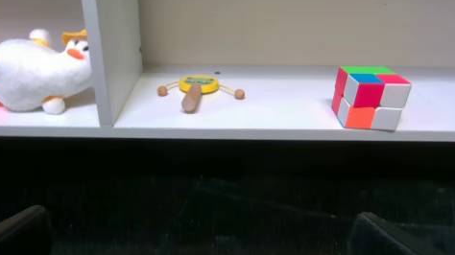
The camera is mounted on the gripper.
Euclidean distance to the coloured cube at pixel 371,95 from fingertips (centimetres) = 27.0
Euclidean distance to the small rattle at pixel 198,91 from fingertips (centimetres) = 29.2
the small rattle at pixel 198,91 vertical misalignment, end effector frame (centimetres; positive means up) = -8.0
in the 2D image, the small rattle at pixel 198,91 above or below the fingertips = above
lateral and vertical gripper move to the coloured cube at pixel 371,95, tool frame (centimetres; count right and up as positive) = 16.2, -5.1
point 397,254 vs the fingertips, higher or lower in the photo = lower
